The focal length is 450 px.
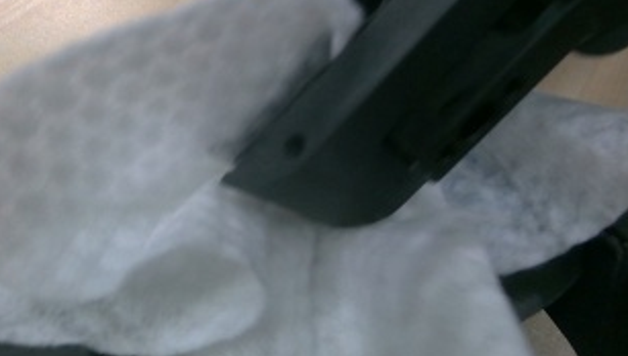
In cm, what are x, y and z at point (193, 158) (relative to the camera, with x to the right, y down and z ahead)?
(-1.5, -0.2, 5.4)

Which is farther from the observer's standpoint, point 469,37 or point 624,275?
point 624,275

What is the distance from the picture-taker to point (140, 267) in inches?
2.06

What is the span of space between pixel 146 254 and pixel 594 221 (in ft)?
0.20

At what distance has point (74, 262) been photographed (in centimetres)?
5.2

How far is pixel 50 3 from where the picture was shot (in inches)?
5.69

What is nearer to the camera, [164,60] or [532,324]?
[164,60]

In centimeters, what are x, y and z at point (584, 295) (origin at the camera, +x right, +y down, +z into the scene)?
(4.6, 2.0, 7.6)

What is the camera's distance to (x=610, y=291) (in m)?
0.07

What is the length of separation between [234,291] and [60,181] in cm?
2.3

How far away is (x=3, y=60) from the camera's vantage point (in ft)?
0.44

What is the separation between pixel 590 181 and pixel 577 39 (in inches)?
1.02

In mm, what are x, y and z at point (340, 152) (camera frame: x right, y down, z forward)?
(3, -3, 50)

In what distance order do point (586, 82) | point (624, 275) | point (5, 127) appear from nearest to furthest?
point (5, 127) < point (624, 275) < point (586, 82)

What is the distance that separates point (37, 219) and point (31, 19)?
125 mm

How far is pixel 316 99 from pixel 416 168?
0.01 m

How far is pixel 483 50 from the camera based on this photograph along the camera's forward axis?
5.0cm

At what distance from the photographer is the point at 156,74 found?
4.8 cm

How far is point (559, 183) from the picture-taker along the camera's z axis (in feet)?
0.22

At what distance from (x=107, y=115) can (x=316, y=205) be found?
0.03m

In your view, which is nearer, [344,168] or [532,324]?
[344,168]

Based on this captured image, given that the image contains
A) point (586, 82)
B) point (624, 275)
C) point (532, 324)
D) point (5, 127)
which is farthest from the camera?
point (586, 82)

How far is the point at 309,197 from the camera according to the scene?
0.173ft
